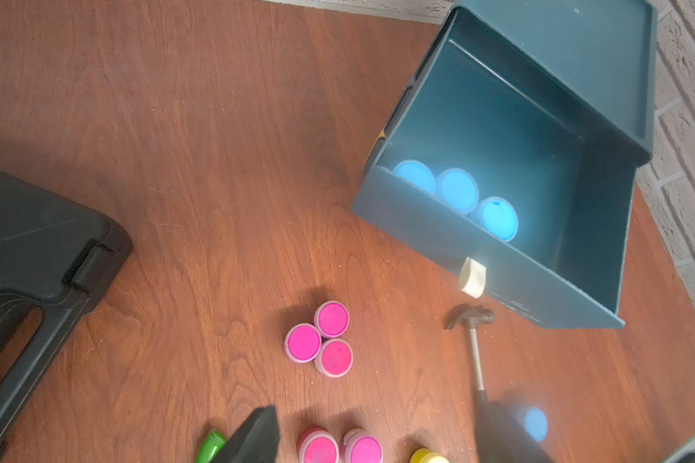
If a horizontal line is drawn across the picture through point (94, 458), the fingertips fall above it.
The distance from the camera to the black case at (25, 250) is 0.228 metres.
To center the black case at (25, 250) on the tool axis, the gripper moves 0.252 metres left and 0.026 metres down.
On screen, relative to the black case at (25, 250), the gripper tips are lower.
